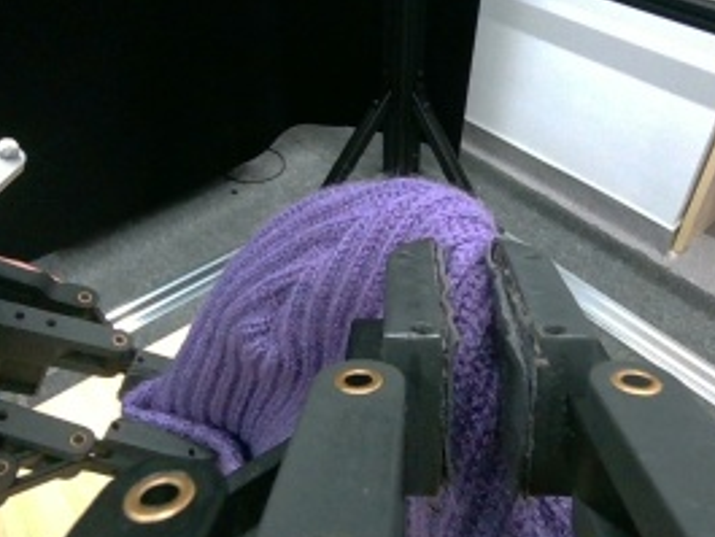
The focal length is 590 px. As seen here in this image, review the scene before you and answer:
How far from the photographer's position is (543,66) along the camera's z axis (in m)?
1.50

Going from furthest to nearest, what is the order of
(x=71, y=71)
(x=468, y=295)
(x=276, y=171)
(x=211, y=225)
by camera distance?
1. (x=276, y=171)
2. (x=211, y=225)
3. (x=71, y=71)
4. (x=468, y=295)

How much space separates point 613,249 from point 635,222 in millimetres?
96

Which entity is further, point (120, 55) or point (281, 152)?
point (281, 152)

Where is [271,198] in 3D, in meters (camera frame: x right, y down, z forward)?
(-0.243, -0.204, 1.716)

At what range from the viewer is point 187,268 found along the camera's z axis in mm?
1526

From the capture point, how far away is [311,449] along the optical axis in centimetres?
5.9

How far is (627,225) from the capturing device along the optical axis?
150.0 cm

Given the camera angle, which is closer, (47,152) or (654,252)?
(47,152)

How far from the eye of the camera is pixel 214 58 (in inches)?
58.10

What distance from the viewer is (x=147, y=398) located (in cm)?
22.7

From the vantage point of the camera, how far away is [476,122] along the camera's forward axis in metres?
1.80

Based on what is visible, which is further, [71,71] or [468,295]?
[71,71]

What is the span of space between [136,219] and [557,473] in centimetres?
171.4

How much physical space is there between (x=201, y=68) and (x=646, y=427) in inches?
61.21

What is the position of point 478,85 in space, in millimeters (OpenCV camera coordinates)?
(365, -550, 1712)

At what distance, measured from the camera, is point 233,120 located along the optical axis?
5.314 ft

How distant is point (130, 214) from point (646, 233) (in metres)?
1.34

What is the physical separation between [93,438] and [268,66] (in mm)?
1525

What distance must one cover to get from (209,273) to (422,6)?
2.709ft

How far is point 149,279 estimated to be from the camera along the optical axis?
1.50 m

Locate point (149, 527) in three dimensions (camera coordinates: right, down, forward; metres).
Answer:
(-0.018, 0.023, 0.054)

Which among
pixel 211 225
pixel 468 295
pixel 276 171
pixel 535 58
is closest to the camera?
pixel 468 295
